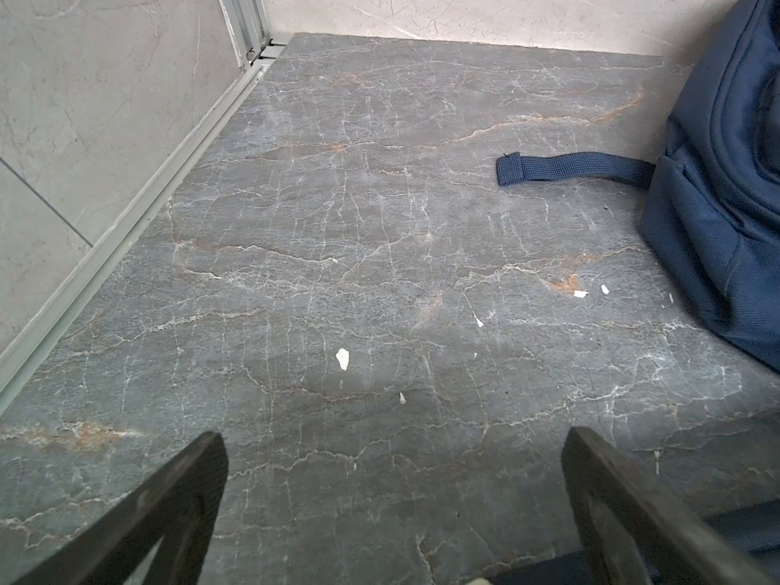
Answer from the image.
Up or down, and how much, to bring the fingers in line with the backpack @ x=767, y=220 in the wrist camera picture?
Up 3.4 centimeters.
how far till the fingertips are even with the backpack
8.3 centimeters.
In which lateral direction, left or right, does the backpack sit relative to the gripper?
Right.
